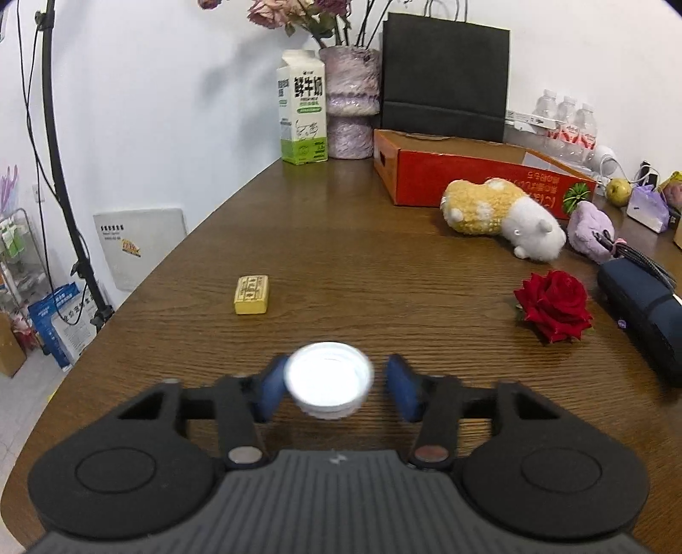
1. Checking: how far is the brown wooden table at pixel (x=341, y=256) from my camera right now?
Judging by eye, the brown wooden table is 28 cm from the camera.
2. What's the depth to the round white plastic cap?
In this image, the depth of the round white plastic cap is roughly 13 cm.
3. Quick one: is the small yellow block under 1 cm wide? True or false?
false
